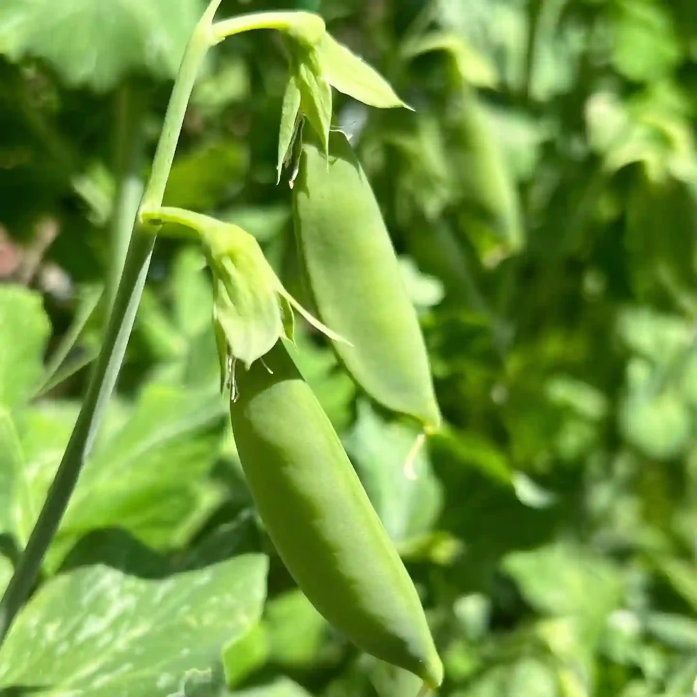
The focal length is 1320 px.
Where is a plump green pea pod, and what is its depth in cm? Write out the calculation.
Position in the image: (325, 517)
Opposite edges: (241, 369), (433, 687)
Size in pixels = sqrt((433 - 241)**2 + (687 - 369)**2) = 371 px
True size ~ 6.7 cm
Depth = focal length * true size / size in pixels = 1320 * 6.7 / 371 = 23.8 cm
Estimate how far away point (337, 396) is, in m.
0.348
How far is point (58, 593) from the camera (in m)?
0.281
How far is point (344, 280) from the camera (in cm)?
25.3
